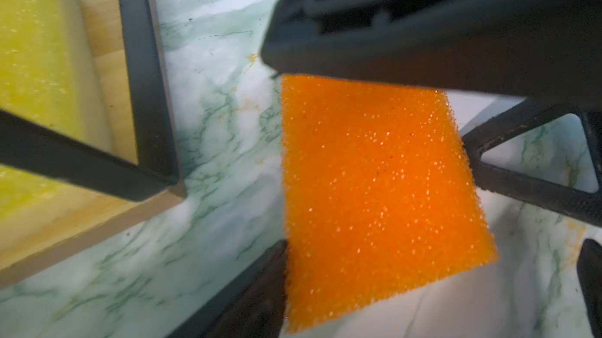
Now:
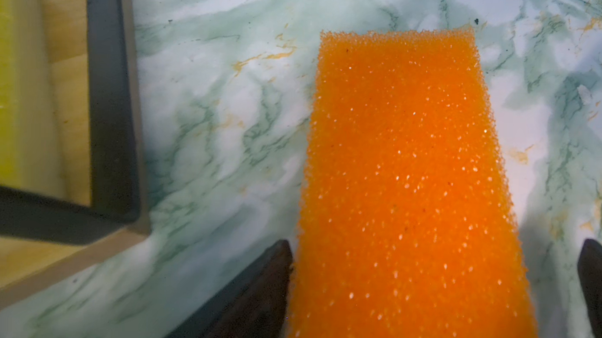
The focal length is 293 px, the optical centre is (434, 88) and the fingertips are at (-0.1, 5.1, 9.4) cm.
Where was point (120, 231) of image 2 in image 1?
[164, 192]
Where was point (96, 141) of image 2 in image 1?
[138, 121]
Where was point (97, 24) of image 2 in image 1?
[130, 23]
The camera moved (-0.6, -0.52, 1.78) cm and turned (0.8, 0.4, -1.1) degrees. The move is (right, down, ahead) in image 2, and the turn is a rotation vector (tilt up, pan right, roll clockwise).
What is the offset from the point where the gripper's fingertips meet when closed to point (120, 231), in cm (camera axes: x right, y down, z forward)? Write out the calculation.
Match in image 1: (164, 192)
Lens distortion: small
With the camera's turn undone = (164, 192) rotated by (-0.8, -0.4, 1.1) degrees = (157, 192)
Disparity in y = 192 - 231 = -39 px
Pixels from centre = 192 - 88 = 104 px
Depth = (focal length * move down - pixels from centre * move ahead) / disparity = (293 * (-0.52) - 104 * 1.78) / (-39) = (-152.36 - 185.12) / (-39) = -337.48 / (-39) = 8.7 cm
Right of the camera ≈ -9.4 cm
Down from the camera ≈ 4.0 cm
From the fingertips = (right, down, depth) - fingertips = (-9.4, 4.0, 8.7) - (-0.1, 5.1, 9.4) = (-9.3, -1.1, -0.7) cm
Between the fingers? no
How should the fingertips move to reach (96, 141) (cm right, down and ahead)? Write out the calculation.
Match in image 1: (138, 121)
Lens distortion: small
With the camera's turn undone = (138, 121) rotated by (-0.8, -0.4, 1.1) degrees = (133, 120)
Disparity in x = 133 - 96 = 37 px
Pixels from centre = 133 - 434 = -301 px
Depth = (focal length * move right - pixels from centre * move ahead) / disparity = (293 * (-0.6) - (-301) * 1.78) / 37 = (-175.8 - (-535.78)) / 37 = 359.98 / 37 = 9.7 cm
Right of the camera = (x - centre x) * depth / focal length = (96 - 434) * 9.7 / 293 = -11.2 cm
Down from the camera = (y - centre y) * depth / focal length = (141 - 88) * 9.7 / 293 = 1.8 cm
From the fingertips = (right, down, depth) - fingertips = (-11.2, 1.8, 9.7) - (-0.1, 5.1, 9.4) = (-11.1, -3.3, 0.3) cm
Between the fingers? no
